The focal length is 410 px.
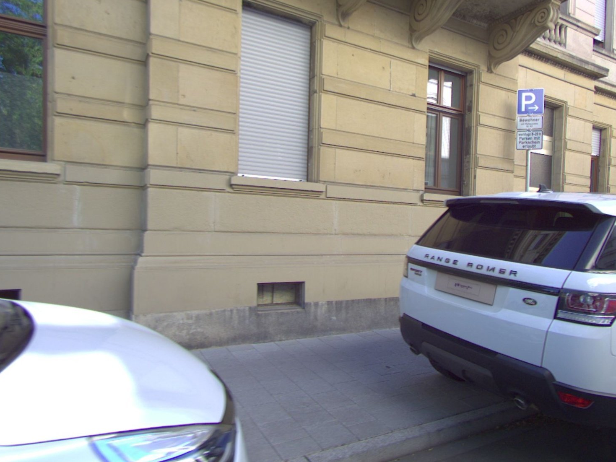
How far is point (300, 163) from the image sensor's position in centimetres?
563

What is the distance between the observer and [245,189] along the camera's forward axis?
5.03 meters

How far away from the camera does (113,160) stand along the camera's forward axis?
182 inches

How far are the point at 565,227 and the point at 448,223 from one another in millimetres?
840

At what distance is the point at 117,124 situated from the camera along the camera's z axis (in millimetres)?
4631

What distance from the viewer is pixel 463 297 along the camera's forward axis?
9.34 feet

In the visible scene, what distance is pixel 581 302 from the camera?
2.34 metres

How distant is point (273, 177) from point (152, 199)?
1.42 metres

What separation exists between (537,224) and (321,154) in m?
3.19

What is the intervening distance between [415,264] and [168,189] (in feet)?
9.33

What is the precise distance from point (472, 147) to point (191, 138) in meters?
4.64

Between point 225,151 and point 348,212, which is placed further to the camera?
point 348,212

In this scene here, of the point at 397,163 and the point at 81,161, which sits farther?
the point at 397,163

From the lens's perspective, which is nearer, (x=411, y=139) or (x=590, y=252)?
(x=590, y=252)

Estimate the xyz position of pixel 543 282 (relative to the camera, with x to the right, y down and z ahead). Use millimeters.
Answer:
(1383, 294, 2394)

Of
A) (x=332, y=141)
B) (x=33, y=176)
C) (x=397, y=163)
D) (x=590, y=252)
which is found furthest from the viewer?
(x=397, y=163)

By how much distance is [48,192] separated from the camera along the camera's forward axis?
436 centimetres

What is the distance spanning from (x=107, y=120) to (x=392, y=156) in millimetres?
3744

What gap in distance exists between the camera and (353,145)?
224 inches

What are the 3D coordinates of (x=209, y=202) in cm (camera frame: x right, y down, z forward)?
(-114, -32, 483)

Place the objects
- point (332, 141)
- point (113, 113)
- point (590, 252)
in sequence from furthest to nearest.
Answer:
1. point (332, 141)
2. point (113, 113)
3. point (590, 252)

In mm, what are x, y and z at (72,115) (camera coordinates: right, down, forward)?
(-2496, -1181, 4458)

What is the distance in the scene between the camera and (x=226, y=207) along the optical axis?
4.94 m
